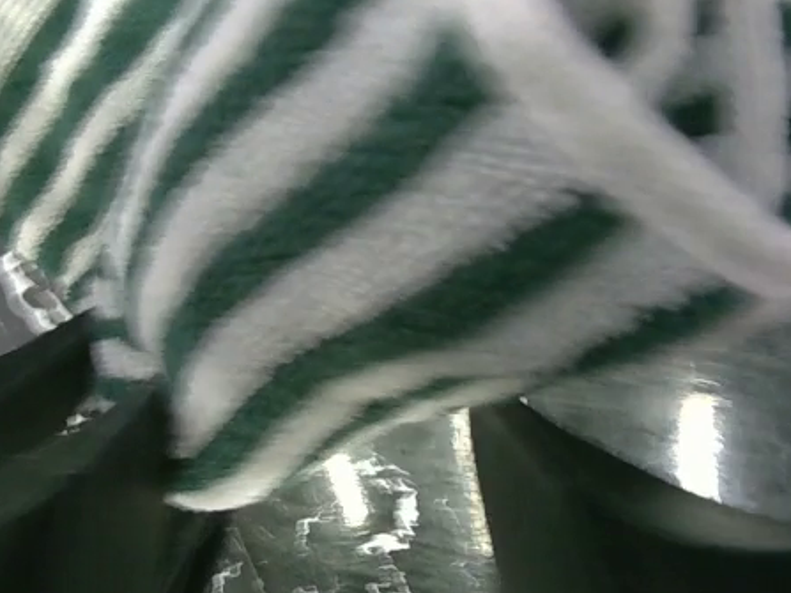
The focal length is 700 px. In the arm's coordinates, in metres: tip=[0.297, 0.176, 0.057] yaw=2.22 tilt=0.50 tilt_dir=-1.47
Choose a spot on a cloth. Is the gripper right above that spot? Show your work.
Cloth: at (376, 151)
Where the gripper would land: (320, 391)
Gap right in the image ≈ 0.018 m
Gap up in the image ≈ 0.065 m
Image right, in the arm's axes = (cos(yaw), sin(yaw)) = (cos(2.22), sin(2.22)) = (-0.605, 0.797)
Image up, in the arm's axes = (-sin(yaw), cos(yaw)) = (-0.797, -0.605)
Move = gap right × image right + gap up × image up = 0.018 × (-0.605, 0.797) + 0.065 × (-0.797, -0.605) = (-0.063, -0.025) m
New position = tip + move = (0.297, 0.176) + (-0.063, -0.025) = (0.234, 0.151) m
Length of the move = √((-0.063)² + (-0.025)²) = 0.068 m
Lined up (within 0.02 m)? 0.068 ≥ 0.02, so no
